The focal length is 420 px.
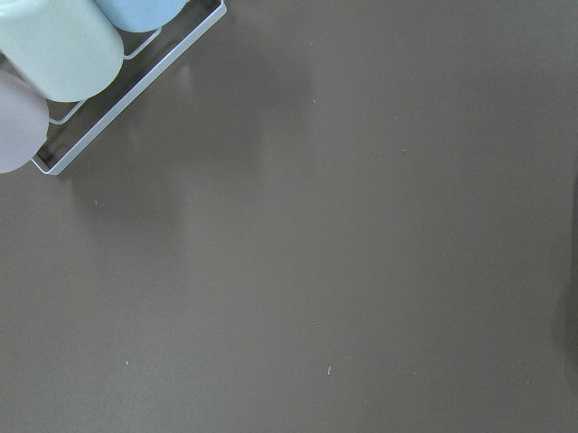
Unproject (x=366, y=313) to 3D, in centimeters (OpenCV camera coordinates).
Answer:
(6.9, 8.5, 37.7)

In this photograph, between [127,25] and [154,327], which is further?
[154,327]

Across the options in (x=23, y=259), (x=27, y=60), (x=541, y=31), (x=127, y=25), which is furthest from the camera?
(x=23, y=259)

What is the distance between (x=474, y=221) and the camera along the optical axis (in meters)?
0.369

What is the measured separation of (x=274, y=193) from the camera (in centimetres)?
38.4

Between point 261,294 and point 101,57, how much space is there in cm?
23.0

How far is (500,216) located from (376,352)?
0.534 feet

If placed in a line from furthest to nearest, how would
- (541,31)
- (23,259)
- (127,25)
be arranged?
(23,259) > (541,31) > (127,25)

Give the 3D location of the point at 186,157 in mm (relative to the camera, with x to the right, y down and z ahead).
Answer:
(-96, -57, 390)

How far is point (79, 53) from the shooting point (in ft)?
0.920

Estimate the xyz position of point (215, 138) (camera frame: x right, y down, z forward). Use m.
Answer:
(-0.068, -0.074, 0.388)

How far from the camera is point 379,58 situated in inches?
14.77

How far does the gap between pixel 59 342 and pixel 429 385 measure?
0.347 metres

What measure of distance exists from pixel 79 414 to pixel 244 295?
198 millimetres

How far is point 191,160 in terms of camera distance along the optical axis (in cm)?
39.0

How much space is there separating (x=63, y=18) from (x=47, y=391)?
1.102ft

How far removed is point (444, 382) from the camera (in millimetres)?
372

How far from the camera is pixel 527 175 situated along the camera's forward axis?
14.39 inches

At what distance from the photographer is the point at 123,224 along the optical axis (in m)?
0.395

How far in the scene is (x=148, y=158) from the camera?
15.48 inches

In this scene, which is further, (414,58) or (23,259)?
(23,259)

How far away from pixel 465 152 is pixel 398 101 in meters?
0.074
